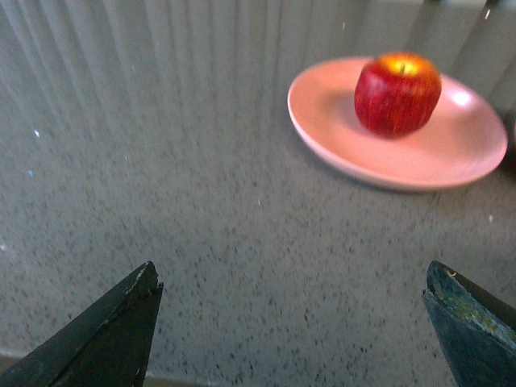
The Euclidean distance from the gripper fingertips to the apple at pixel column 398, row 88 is 22cm.
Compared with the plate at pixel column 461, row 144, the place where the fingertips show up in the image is lower.
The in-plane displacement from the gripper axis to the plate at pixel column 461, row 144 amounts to 18cm right and 4cm down.
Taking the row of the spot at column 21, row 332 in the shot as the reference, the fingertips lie above it.
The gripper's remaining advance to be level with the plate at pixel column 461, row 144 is 21cm.
